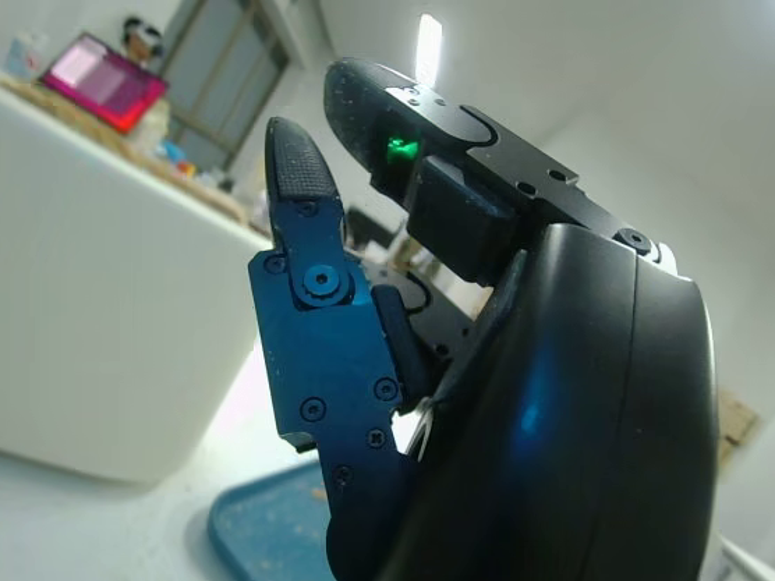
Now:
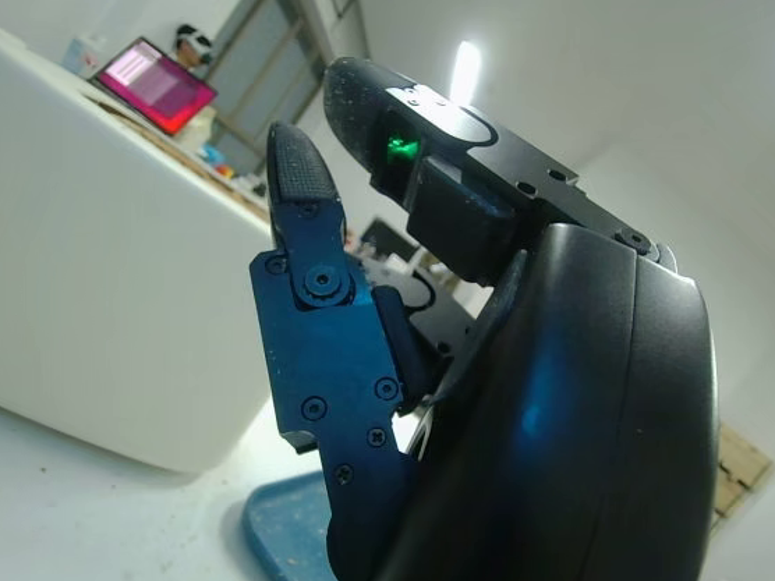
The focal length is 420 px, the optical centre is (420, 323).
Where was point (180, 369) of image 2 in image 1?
[122, 373]
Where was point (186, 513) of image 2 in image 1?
[144, 525]
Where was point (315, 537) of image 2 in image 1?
[291, 537]
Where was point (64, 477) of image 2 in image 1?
[4, 498]
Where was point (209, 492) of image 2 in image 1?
[171, 500]
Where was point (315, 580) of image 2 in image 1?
out of view
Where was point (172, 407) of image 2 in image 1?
[118, 414]
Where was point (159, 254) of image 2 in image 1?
[80, 248]
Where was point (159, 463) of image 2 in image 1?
[112, 474]
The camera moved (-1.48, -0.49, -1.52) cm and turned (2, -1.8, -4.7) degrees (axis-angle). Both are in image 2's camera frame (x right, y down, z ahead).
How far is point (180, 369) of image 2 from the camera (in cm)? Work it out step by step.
Match in image 1: (122, 373)
Lens distortion: small
With the camera's turn undone = (122, 373) rotated by (-2, 1.8, 4.7) degrees = (137, 363)
Parallax in x = 137 - 180 = -43 px
Pixels from centre = 137 - 420 = -283 px
Depth = (focal length * move right - pixels from centre * move ahead) / parallax = (420 * (-1.48) - (-283) * (-1.52)) / (-43) = (-621.6 - 430.16) / (-43) = -1051.76 / (-43) = 24.5 cm
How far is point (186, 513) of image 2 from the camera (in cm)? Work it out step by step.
Match in image 1: (144, 525)
Lens distortion: small
With the camera's turn undone = (144, 525) rotated by (-2, 1.8, 4.7) degrees = (142, 516)
Parallax in x = 142 - 186 = -44 px
Pixels from centre = 142 - 420 = -278 px
Depth = (focal length * move right - pixels from centre * move ahead) / parallax = (420 * (-1.48) - (-278) * (-1.52)) / (-44) = (-621.6 - 422.56) / (-44) = -1044.16 / (-44) = 23.7 cm
